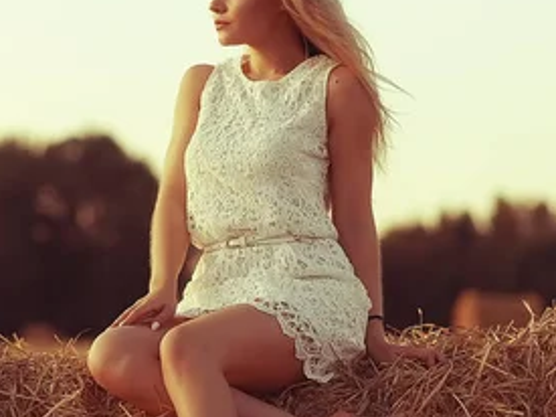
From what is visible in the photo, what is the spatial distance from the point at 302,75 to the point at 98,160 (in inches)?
902

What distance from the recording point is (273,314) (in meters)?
3.29

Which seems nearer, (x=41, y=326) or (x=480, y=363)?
(x=480, y=363)

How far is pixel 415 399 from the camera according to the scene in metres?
3.31

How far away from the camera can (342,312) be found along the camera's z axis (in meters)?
3.38

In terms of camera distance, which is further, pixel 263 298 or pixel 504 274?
pixel 504 274

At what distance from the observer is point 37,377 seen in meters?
3.27

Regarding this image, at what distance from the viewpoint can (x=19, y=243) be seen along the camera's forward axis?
2486 centimetres

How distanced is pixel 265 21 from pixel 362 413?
1033 mm

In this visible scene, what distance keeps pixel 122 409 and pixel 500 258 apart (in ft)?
70.5

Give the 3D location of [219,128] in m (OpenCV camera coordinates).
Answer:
(-0.15, -0.20, 3.67)

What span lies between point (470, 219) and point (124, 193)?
618 centimetres

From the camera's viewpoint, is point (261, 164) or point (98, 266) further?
point (98, 266)

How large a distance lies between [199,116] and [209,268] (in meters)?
0.45

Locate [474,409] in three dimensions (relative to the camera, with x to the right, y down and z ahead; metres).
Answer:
(0.45, 0.46, 3.32)

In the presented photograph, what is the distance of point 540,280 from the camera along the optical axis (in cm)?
2388

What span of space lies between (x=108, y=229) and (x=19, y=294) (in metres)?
2.14

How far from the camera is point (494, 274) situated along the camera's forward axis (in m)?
23.9

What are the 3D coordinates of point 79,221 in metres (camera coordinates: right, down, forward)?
(-3.56, 0.23, 25.88)

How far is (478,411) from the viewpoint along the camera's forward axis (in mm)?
3322

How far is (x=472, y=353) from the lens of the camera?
3438mm
